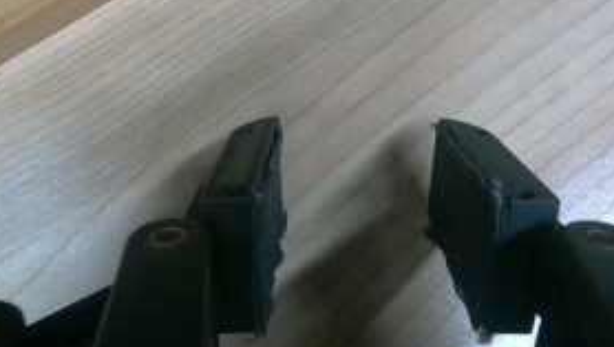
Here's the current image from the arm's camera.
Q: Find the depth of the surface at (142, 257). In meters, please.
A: 0.067
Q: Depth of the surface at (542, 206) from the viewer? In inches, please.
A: 2.7
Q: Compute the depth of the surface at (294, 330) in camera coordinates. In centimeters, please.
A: 10.8
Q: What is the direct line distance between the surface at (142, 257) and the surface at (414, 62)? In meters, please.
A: 0.083
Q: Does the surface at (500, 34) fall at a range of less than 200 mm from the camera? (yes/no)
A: yes
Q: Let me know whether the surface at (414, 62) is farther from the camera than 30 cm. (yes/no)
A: no
